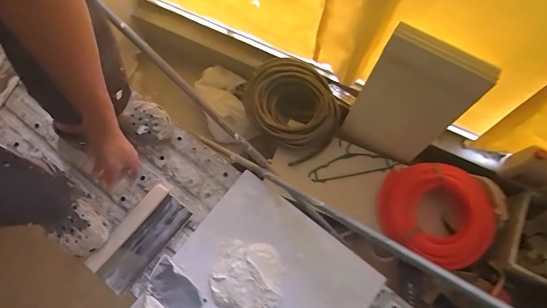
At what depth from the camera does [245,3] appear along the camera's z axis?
144.1 centimetres

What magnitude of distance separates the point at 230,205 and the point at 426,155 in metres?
1.049

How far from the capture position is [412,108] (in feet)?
4.408

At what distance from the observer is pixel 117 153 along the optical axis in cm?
58.7

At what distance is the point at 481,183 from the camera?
55.04 inches

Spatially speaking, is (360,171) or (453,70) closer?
(453,70)

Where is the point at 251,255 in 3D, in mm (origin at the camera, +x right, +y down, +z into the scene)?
(-52, 237, 820)

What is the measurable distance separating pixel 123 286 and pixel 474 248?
119.4 cm

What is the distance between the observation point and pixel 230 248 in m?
0.828

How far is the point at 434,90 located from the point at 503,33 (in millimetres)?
276

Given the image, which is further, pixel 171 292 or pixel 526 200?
pixel 526 200

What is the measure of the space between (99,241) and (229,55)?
1.129 meters

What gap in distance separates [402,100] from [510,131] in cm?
41.7

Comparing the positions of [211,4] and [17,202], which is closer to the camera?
[17,202]

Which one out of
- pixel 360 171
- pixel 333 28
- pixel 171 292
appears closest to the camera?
pixel 171 292

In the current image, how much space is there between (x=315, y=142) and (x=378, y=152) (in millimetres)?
314

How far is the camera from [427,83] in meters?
1.203

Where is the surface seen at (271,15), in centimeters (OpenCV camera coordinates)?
(-0.8, -56.6, 144.3)

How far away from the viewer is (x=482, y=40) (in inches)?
40.37

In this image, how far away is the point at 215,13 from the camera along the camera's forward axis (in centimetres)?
158.5

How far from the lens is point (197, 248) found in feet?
2.741

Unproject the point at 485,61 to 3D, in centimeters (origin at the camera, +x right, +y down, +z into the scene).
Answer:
(62.2, -27.2, 103.4)

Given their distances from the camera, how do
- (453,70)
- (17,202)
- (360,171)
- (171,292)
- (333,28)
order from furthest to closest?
1. (360,171)
2. (333,28)
3. (453,70)
4. (171,292)
5. (17,202)
